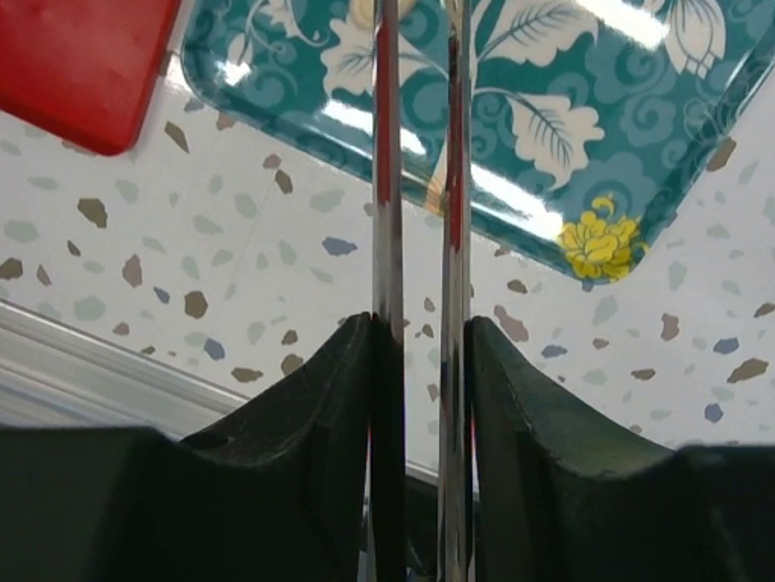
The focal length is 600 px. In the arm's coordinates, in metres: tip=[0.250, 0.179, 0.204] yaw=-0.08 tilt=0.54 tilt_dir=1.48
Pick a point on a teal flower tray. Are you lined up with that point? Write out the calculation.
Teal flower tray: pixel (635, 6)
Spot straight below the gripper: (423, 177)
Gap right in the image ≈ 0.105 m
Gap up in the image ≈ 0.088 m
Image right, in the arm's axes = (cos(yaw), sin(yaw)) = (cos(-0.08), sin(-0.08)) = (0.997, -0.080)
Image up, in the arm's axes = (-sin(yaw), cos(yaw)) = (0.080, 0.997)
Move = gap right · image right + gap up · image up = 0.105 · (0.997, -0.080) + 0.088 · (0.080, 0.997) = (0.112, 0.079) m
Target = tip + move = (0.250, 0.179) + (0.112, 0.079) = (0.362, 0.258) m
Length of the move = √(0.112² + 0.079²) = 0.137 m
Lined up (within 0.02 m)? 0.137 ≥ 0.02, so no
